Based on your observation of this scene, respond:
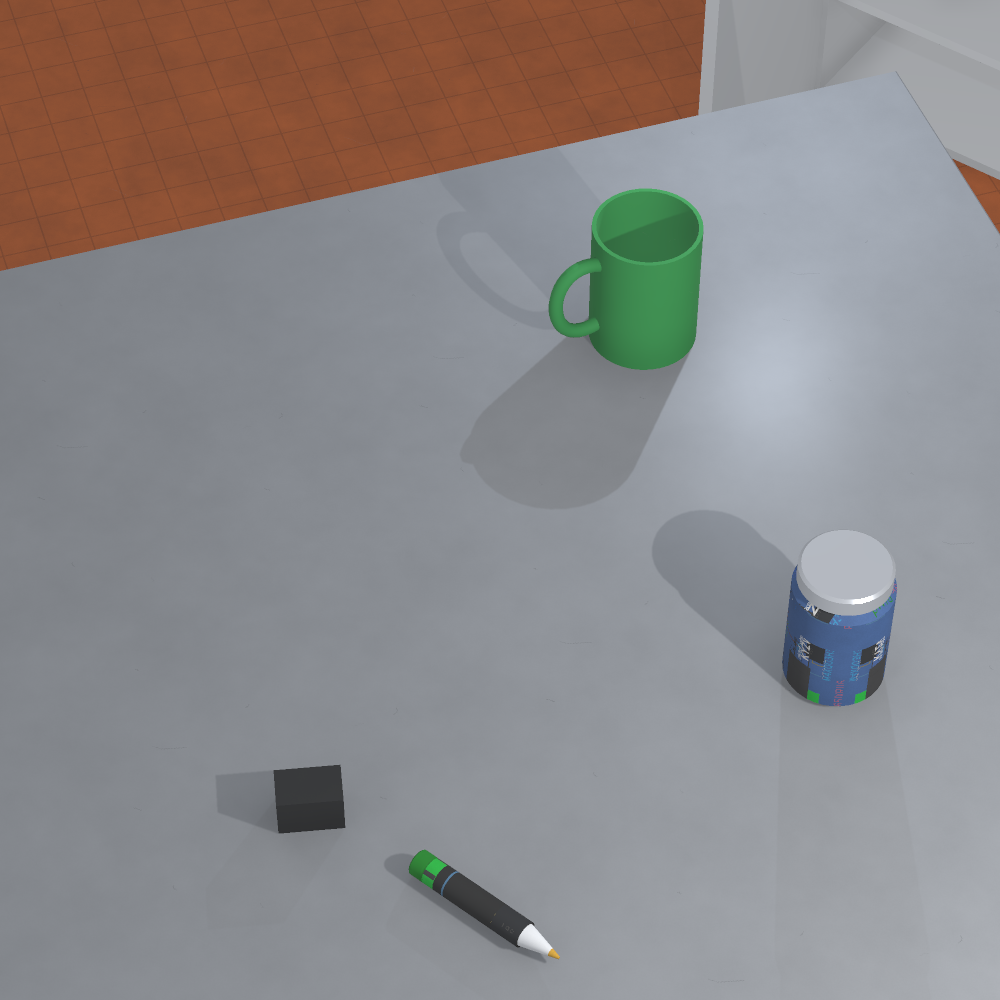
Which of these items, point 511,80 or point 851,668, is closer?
point 851,668

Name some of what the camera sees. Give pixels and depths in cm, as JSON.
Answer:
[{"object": "marker", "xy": [478, 903], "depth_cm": 181.3}, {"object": "block", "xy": [309, 799], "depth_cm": 184.8}]

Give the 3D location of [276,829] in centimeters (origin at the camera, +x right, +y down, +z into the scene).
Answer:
(-13.7, 20.2, 186.8)

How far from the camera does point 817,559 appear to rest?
1874 mm

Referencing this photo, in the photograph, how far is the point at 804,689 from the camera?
1924mm

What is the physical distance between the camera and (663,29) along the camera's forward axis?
332.3 cm

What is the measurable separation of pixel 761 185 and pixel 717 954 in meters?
0.673

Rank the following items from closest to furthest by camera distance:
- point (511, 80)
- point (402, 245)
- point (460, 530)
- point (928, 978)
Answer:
point (928, 978), point (460, 530), point (402, 245), point (511, 80)

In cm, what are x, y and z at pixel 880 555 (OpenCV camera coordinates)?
(23.4, 3.4, 187.6)

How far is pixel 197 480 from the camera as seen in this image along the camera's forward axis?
2.058 meters

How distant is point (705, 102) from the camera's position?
116.90 inches

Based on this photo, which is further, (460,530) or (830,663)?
(460,530)

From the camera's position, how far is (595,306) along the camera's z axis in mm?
2112

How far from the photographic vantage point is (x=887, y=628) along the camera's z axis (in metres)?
1.889

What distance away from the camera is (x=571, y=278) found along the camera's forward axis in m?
2.070

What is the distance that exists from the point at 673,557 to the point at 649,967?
0.319 meters

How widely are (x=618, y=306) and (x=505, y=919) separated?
481 millimetres

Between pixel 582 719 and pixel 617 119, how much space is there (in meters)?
1.410
